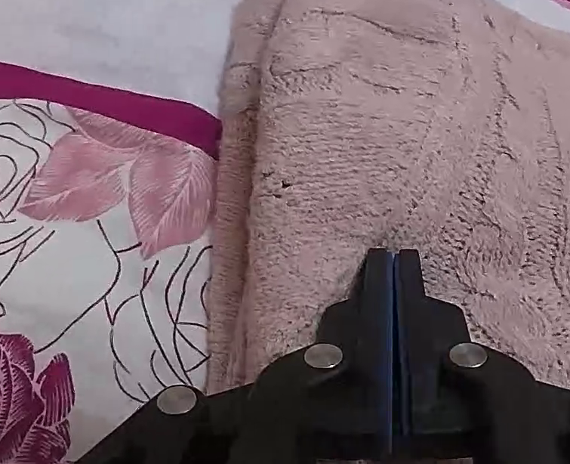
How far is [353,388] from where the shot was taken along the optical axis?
0.075 meters

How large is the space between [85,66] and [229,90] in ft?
0.186

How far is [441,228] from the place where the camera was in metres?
0.117

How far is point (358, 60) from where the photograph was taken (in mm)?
125

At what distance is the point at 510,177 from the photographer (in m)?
0.125

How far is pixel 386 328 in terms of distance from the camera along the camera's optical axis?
87 millimetres

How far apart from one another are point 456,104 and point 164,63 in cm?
10.5

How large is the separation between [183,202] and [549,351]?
0.370 feet

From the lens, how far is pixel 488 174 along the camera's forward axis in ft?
0.407

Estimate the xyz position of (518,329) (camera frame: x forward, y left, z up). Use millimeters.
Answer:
(110, -60, -28)

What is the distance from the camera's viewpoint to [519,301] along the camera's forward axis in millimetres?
113

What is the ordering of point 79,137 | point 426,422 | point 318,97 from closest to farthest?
1. point 426,422
2. point 318,97
3. point 79,137

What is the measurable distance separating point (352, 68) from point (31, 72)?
0.387ft

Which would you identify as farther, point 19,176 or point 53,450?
point 19,176

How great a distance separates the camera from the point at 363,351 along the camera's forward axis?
0.269ft

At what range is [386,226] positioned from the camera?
0.115 meters

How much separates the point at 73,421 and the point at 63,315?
2.9 cm

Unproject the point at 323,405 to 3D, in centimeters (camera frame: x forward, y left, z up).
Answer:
(7.3, -0.5, -2.9)

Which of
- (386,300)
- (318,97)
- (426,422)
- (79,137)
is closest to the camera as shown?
(426,422)

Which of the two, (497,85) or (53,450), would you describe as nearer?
(53,450)

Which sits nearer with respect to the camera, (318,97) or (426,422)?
(426,422)

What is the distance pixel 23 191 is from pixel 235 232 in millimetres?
69

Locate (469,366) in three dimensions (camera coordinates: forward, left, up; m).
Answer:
(0.072, -0.030, -0.024)
